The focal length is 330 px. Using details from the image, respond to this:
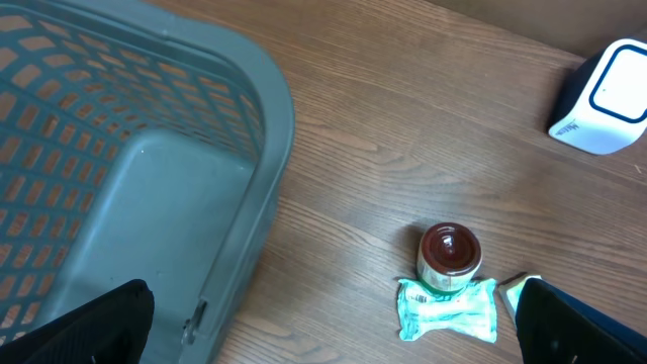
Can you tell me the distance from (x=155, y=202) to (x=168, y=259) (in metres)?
0.079

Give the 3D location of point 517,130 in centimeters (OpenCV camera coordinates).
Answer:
(28.3, -7.7, 48.0)

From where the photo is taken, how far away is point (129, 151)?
0.453m

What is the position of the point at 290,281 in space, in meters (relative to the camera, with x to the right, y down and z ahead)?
(-0.046, 0.134, 0.447)

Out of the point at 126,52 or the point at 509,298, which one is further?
the point at 509,298

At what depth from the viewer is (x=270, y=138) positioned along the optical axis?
193 millimetres

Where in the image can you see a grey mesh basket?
[151, 182]

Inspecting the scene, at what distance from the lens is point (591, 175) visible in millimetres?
466

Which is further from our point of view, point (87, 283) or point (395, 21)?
point (395, 21)

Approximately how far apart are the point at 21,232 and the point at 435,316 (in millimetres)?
480

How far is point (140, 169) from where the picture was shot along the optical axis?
45.3 centimetres

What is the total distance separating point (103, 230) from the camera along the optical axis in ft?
1.444

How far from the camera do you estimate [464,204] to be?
0.462 metres

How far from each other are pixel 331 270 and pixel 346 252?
0.032 metres

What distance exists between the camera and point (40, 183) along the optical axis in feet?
1.141

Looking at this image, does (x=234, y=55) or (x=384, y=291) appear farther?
(x=384, y=291)

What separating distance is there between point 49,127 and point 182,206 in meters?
0.168

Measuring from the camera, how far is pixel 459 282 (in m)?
0.368
